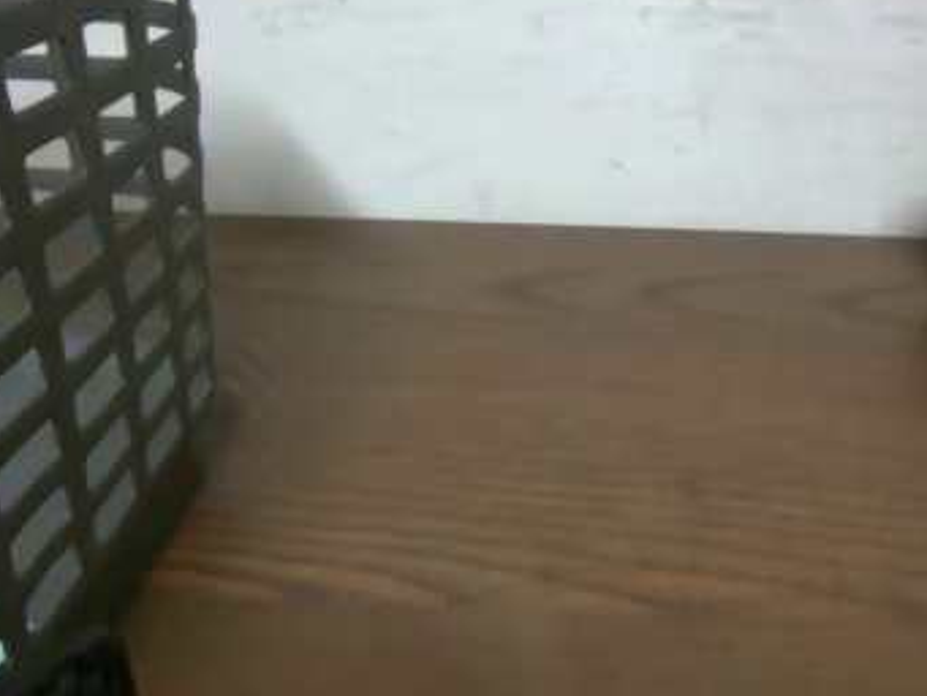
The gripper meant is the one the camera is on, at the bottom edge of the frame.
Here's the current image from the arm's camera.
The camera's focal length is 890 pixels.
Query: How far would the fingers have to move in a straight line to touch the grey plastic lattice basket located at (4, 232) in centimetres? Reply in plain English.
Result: My estimate: 18.2 cm.
